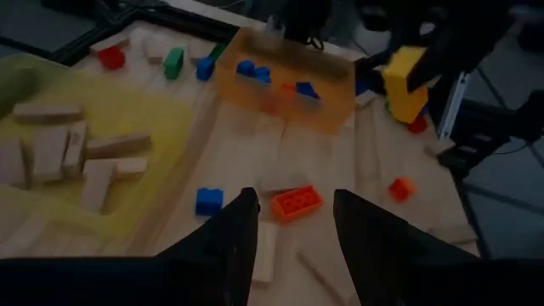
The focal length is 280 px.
Give your best guess for how wide the orange studded brick is. A rough figure will do. 39 millimetres
Work out how far the orange studded brick is from the camera's viewpoint. A rough figure will do. 380 millimetres
Check the length of the orange studded brick. A rough figure will do. 72 millimetres
